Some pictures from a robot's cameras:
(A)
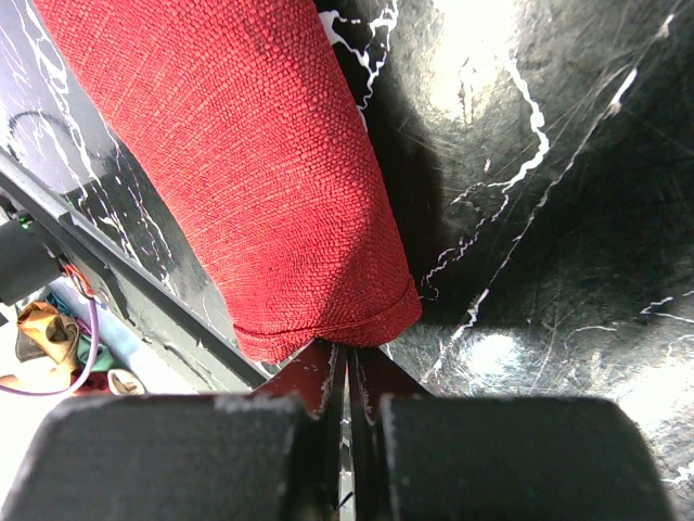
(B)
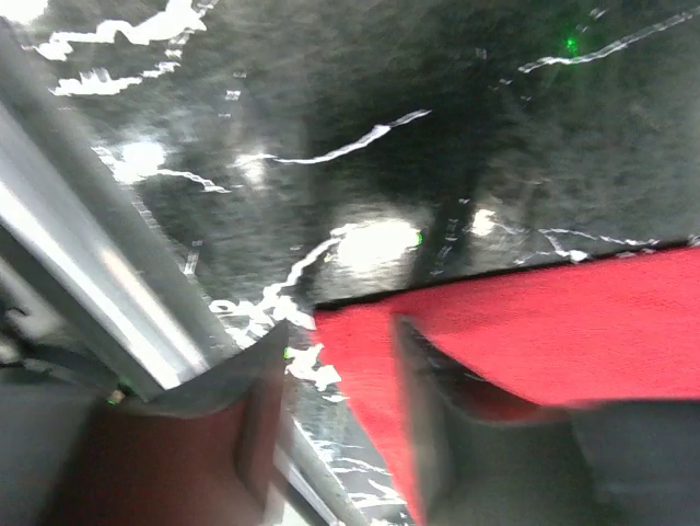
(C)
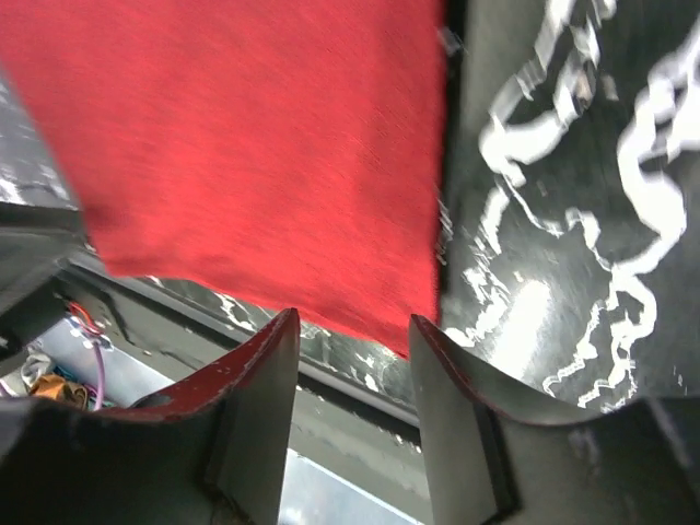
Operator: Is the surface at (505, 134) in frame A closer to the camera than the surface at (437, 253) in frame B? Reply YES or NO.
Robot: YES.
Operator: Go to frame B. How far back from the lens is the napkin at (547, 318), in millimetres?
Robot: 140
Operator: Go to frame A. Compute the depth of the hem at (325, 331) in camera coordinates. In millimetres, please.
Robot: 105
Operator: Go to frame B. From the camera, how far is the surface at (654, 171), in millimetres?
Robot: 104
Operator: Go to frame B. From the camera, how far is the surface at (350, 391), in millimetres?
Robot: 183
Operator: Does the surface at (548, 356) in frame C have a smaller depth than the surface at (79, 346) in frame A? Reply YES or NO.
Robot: YES.
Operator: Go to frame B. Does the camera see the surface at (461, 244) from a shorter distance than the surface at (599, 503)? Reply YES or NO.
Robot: NO.
